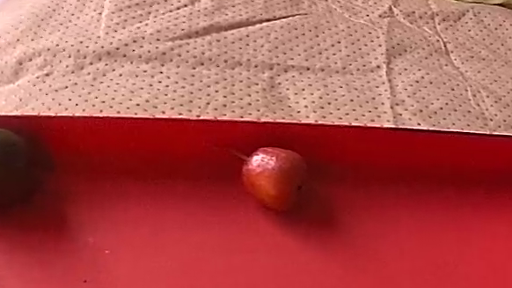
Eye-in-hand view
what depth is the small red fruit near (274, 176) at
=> That's 0.306 m.
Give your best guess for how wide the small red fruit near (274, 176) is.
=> Close to 0.030 m.
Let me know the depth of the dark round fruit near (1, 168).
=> The dark round fruit near (1, 168) sits about 0.289 m away.
